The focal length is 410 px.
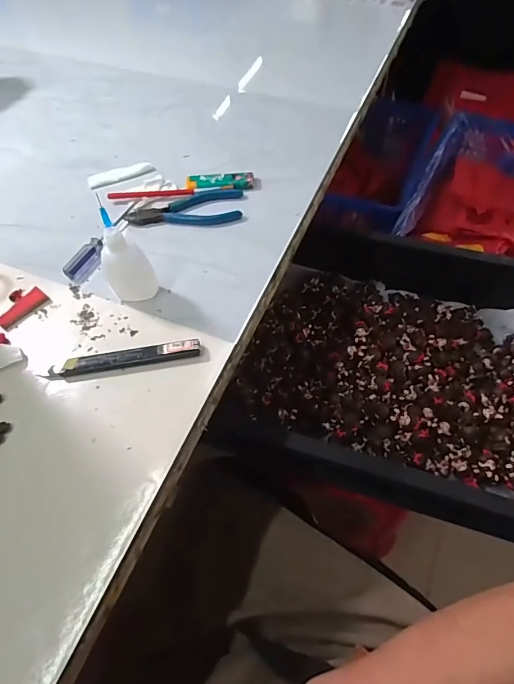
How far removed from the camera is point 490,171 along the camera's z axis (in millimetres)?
1205

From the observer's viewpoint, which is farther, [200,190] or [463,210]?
[463,210]

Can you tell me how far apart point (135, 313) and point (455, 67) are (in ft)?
4.876

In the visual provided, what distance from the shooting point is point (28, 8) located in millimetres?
902

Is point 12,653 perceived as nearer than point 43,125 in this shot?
Yes

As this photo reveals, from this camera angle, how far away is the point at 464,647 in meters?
0.276

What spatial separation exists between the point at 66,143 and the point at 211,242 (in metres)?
0.279

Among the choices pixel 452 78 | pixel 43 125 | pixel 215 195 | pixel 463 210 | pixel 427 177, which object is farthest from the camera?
pixel 452 78

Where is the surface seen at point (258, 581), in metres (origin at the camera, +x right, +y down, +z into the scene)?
(0.002, 0.271, 0.465)

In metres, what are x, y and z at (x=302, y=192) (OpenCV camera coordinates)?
(0.053, -0.173, 0.476)

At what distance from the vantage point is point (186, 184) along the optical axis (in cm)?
48.1

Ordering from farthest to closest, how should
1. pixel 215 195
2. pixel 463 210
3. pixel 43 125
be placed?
1. pixel 463 210
2. pixel 43 125
3. pixel 215 195

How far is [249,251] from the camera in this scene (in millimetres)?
431

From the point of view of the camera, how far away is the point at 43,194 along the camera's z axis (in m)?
0.494

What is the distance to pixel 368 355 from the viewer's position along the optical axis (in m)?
0.633

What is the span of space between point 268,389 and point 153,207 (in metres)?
0.323

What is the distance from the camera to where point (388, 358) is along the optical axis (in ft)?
2.080

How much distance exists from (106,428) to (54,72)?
625 millimetres

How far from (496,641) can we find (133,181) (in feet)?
1.774

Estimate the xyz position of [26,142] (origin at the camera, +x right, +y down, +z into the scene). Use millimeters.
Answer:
(-308, -268, 551)

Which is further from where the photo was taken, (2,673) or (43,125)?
(43,125)

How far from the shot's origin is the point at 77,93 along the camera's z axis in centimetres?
60.8

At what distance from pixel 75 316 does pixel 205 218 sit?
173mm
